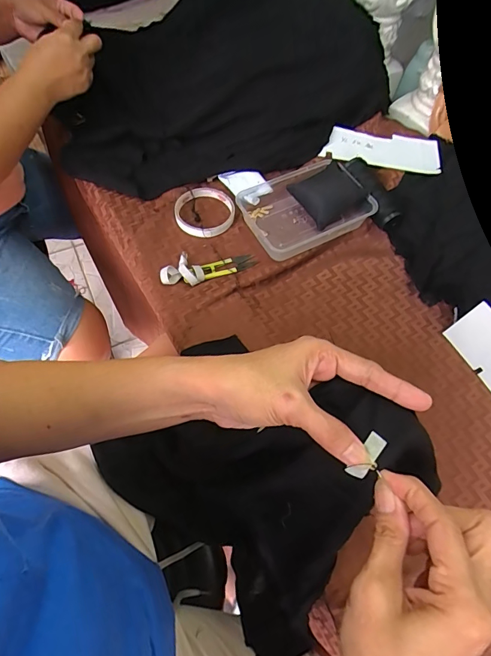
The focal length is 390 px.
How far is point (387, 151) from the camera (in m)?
0.606
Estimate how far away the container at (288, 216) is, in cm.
54.8
